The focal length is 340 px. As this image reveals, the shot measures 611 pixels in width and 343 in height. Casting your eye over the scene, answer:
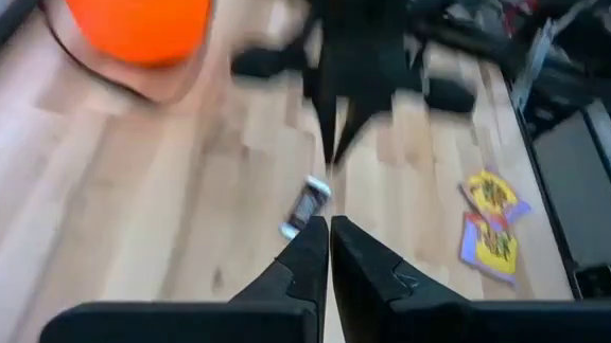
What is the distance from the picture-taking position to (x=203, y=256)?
0.33 meters

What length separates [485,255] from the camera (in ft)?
1.40

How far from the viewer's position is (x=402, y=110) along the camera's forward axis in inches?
20.50

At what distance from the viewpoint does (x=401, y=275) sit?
0.221 feet

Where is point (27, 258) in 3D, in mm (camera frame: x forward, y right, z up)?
(281, -235, -74)

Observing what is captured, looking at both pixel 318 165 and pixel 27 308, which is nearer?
pixel 27 308

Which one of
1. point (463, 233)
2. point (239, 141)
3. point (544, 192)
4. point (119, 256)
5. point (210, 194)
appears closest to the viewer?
point (119, 256)

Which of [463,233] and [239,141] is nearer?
[239,141]

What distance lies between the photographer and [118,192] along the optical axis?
332mm

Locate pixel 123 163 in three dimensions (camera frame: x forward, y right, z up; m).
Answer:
(0.347, -0.187, 0.008)

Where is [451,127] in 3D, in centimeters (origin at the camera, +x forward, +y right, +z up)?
(53.8, 22.7, 6.9)

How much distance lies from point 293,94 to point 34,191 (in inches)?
12.13

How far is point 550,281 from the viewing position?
1.463 feet

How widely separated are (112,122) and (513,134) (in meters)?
0.60

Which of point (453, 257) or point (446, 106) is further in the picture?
point (453, 257)

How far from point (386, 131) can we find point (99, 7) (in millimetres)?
370

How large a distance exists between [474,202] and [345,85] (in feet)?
1.01

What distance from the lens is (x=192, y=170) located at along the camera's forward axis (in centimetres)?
36.7

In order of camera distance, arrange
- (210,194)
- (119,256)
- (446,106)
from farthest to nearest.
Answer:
(210,194) > (119,256) > (446,106)

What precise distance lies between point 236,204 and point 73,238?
150 millimetres

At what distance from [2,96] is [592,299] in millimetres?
706

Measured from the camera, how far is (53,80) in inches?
14.42

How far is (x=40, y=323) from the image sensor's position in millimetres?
264
